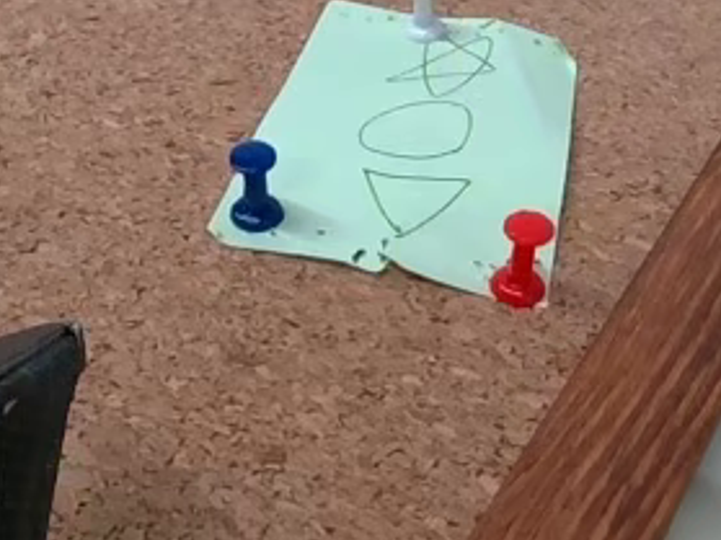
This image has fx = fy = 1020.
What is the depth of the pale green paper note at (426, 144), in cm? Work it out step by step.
Actual span ~ 4.9 cm
Endpoints: (268, 115), (565, 171)
Apparent span = sqrt((565 - 268)**2 + (171 - 115)**2) = 302 px
Distance = focal length * actual span / apparent span = 1020 * 4.9 / 302 = 16.5 cm
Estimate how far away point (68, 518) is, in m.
0.112
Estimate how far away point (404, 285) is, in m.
0.142
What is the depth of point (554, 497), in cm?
11.4
